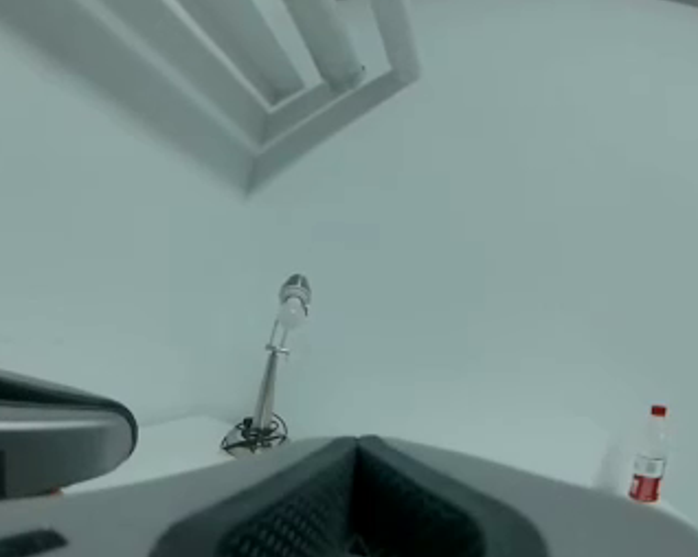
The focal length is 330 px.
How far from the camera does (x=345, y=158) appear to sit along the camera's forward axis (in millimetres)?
955

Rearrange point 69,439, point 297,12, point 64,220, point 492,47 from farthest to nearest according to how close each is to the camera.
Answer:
point 492,47 > point 297,12 > point 64,220 > point 69,439

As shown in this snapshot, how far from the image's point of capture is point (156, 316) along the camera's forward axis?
76.0cm

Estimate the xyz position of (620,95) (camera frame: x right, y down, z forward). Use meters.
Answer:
(0.784, -0.528, 0.725)

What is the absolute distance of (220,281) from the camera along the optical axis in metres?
0.966

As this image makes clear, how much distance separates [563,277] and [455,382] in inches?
14.00

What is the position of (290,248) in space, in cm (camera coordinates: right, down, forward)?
(-16.9, -8.6, 95.0)

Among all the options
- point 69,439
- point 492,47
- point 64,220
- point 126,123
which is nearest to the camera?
point 69,439

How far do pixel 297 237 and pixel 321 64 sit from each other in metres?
0.559

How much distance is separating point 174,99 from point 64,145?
0.331 metres

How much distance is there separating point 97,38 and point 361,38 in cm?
86.4

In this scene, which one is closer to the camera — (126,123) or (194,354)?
(126,123)

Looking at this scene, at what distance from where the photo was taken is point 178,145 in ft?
2.571

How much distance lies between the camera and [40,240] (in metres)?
0.489

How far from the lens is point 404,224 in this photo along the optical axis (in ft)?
2.801

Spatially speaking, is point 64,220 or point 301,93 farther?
point 301,93

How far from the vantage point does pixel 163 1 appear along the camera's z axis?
0.645m

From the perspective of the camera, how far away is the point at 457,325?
2.498ft

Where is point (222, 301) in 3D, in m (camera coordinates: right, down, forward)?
(-0.385, 0.071, 0.974)

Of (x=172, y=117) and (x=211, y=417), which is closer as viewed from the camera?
(x=172, y=117)

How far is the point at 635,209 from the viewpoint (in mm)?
669

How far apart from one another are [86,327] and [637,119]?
4.819 feet

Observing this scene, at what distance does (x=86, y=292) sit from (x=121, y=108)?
417mm
